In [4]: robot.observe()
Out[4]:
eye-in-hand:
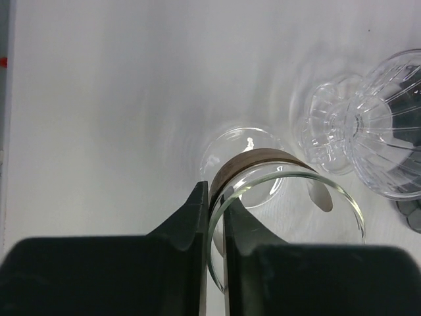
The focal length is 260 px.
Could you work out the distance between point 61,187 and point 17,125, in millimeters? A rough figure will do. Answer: 62 millimeters.
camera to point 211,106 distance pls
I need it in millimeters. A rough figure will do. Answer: 235 millimeters.
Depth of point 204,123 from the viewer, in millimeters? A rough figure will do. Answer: 236 millimeters.
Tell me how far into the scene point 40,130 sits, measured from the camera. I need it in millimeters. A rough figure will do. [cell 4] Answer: 216 millimeters.
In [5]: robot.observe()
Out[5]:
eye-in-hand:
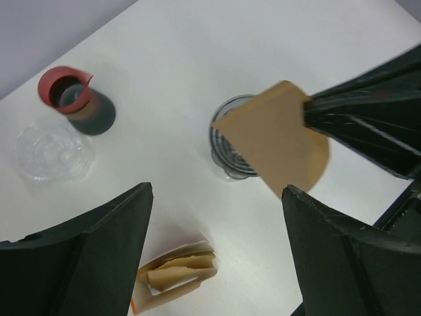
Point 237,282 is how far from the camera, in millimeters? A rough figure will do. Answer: 483 millimeters.
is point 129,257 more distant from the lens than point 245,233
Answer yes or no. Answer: No.
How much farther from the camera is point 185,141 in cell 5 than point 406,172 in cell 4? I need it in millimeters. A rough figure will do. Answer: 254 millimeters.
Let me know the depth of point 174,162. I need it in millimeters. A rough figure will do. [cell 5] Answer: 519 millimeters.
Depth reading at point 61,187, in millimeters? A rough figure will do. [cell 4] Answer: 225 millimeters.
